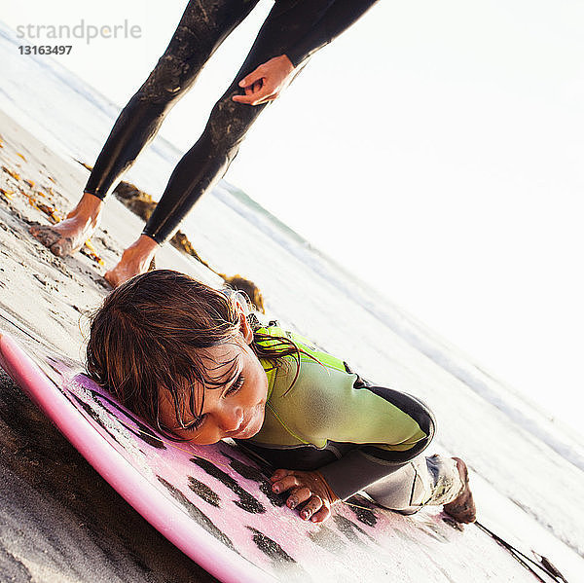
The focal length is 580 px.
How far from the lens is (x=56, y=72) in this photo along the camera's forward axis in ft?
41.5

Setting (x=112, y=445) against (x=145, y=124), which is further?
(x=145, y=124)

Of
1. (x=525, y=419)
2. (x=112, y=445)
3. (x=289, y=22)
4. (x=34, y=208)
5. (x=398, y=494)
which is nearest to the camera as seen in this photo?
(x=112, y=445)

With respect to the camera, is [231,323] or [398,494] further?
[398,494]

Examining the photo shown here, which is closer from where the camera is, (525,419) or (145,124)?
(145,124)

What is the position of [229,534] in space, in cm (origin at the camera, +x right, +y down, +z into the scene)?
(-10, 37, 88)

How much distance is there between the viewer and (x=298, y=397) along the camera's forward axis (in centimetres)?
140

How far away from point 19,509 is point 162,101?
183 centimetres

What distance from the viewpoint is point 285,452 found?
1460mm

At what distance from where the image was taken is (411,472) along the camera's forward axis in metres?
1.73

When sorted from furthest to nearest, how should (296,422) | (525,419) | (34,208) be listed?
(525,419), (34,208), (296,422)

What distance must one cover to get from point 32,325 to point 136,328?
18.8 inches

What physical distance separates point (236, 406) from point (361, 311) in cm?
766

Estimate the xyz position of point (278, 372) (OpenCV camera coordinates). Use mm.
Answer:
(-33, 200, 1426)

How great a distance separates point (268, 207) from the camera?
1221 centimetres

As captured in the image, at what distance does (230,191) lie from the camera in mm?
11812

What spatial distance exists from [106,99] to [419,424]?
13.5 metres

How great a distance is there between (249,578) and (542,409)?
29.8 ft

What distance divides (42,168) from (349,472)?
11.3 ft

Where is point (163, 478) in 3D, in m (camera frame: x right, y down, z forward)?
(-0.20, 0.29, 0.90)

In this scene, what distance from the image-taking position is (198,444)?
47.9 inches

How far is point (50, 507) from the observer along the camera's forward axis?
0.78 metres

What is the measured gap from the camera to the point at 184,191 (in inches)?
86.9
